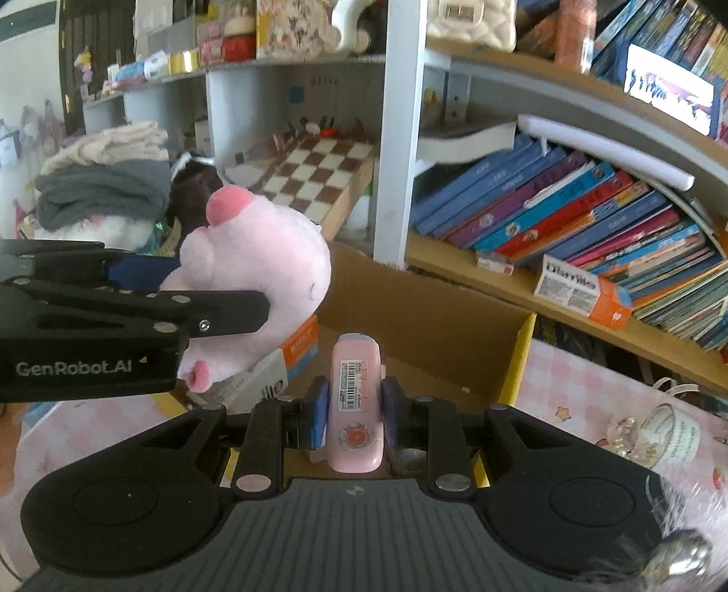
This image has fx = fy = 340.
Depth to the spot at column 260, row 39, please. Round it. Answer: Its depth is about 0.42 meters.
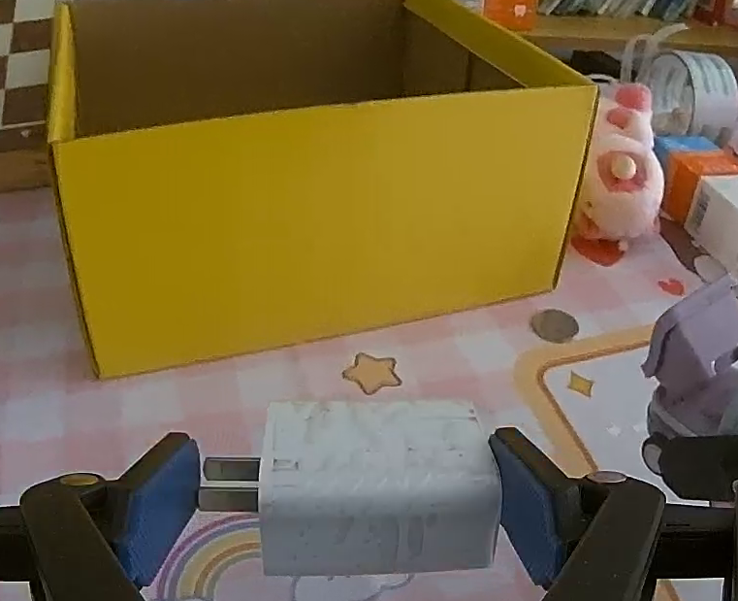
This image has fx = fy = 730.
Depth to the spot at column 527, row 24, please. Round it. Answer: Its depth is about 0.64 meters.
